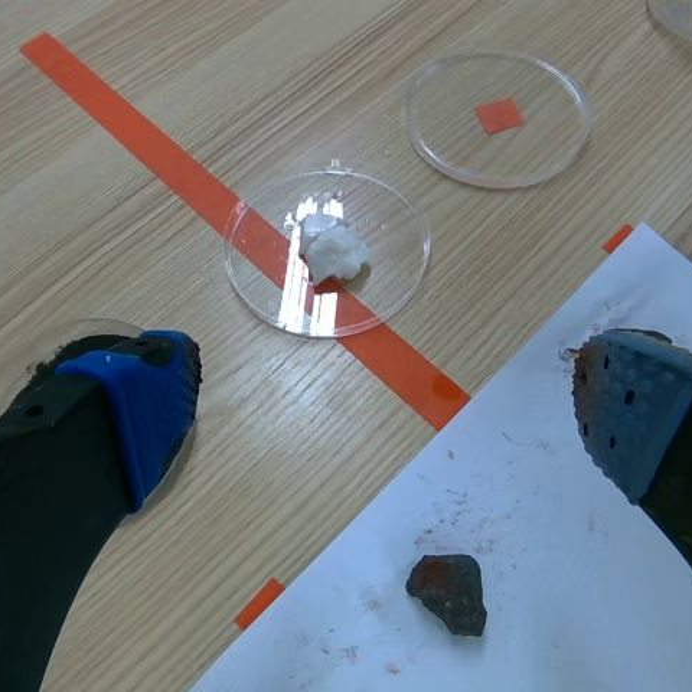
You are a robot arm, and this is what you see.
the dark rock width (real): 23 mm
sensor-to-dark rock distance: 183 mm
